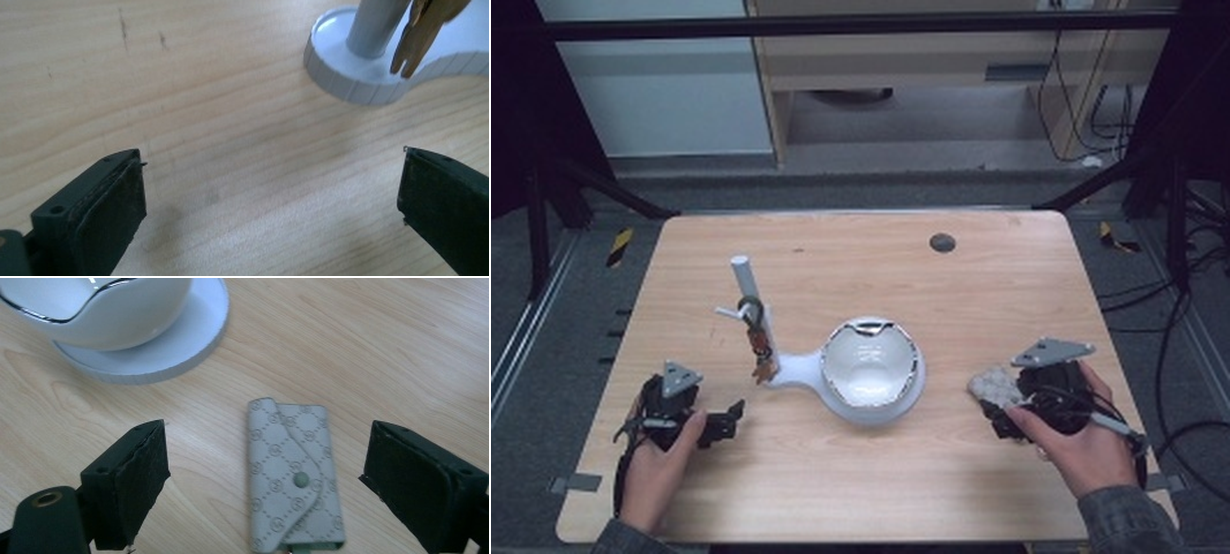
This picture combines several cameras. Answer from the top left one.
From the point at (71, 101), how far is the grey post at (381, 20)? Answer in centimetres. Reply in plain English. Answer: Just about 15.1 centimeters.
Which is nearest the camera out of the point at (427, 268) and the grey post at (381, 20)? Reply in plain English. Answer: Closer: the point at (427, 268)
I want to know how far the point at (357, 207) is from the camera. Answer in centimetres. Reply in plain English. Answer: 11.4 centimeters, roughly.
